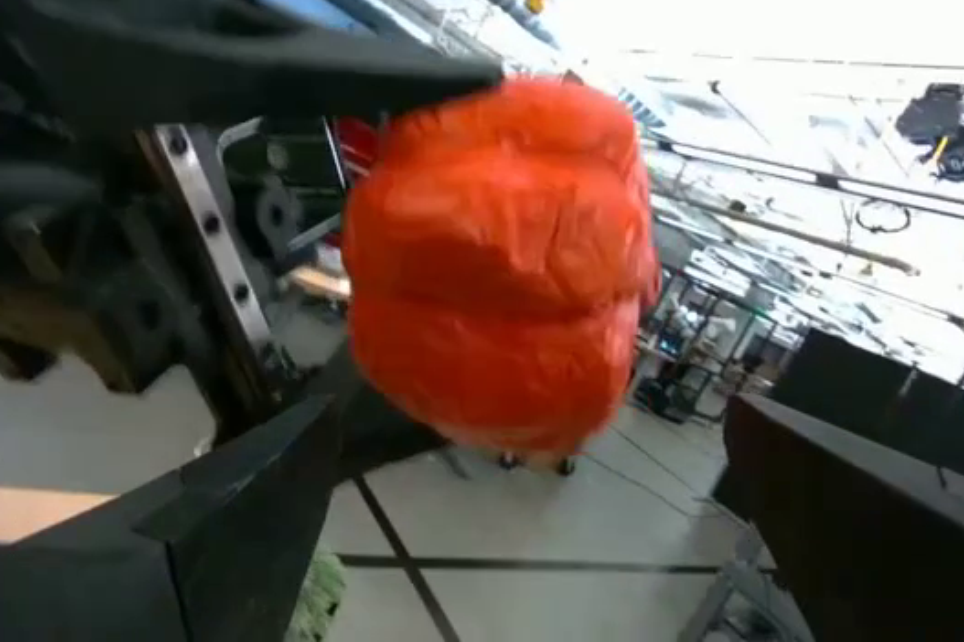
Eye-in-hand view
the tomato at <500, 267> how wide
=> 6.4cm
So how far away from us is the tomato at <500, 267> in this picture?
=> 10.4cm
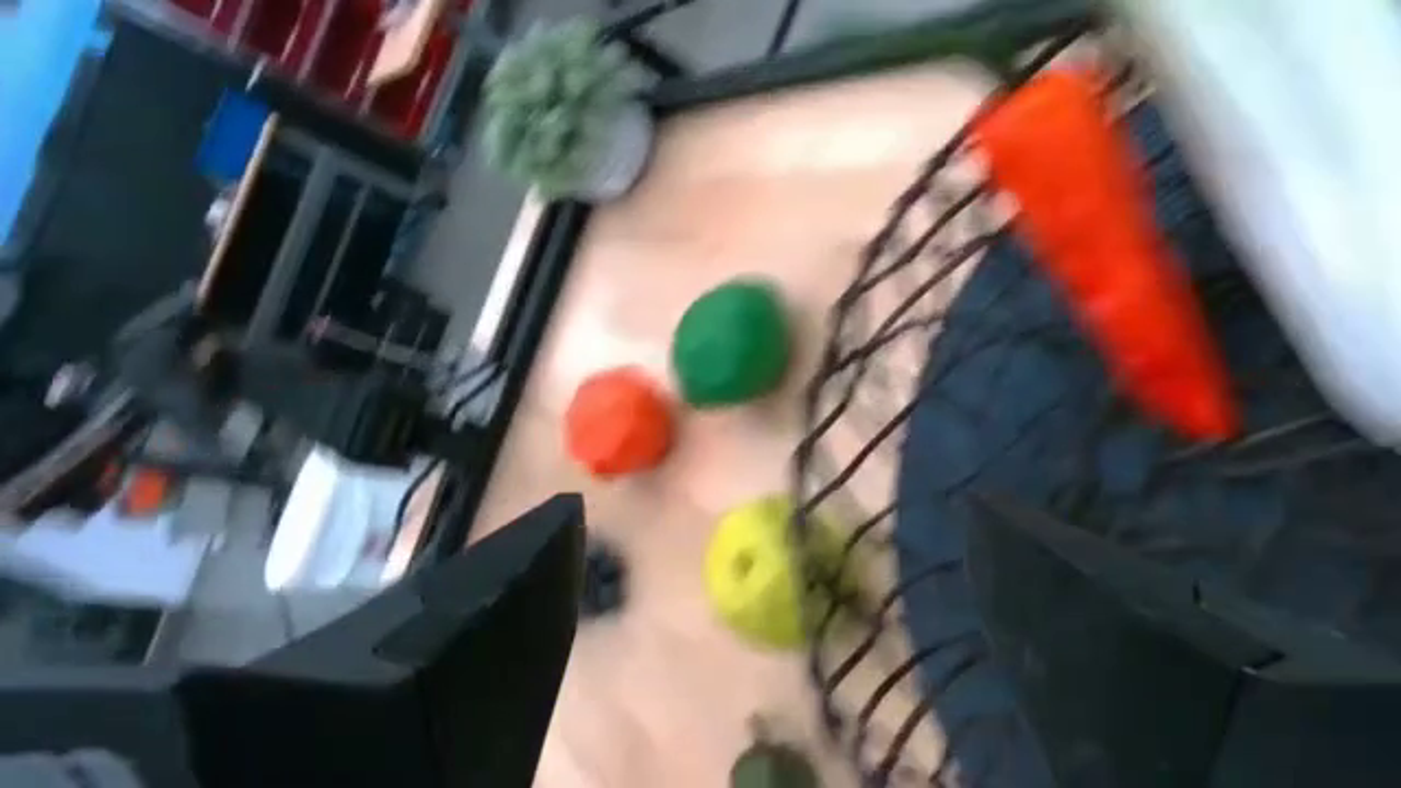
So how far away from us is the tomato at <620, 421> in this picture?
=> 47.0cm
